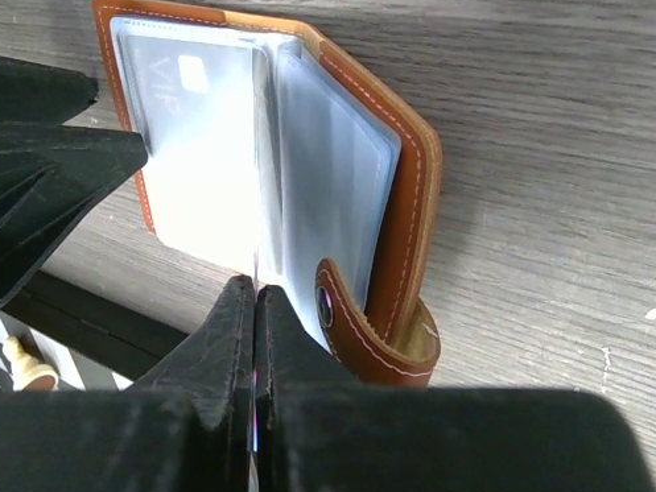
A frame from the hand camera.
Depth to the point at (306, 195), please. 162 millimetres or so.
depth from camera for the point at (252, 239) Somewhere near 204 millimetres.
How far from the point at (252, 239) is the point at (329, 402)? It comes to 172 millimetres.
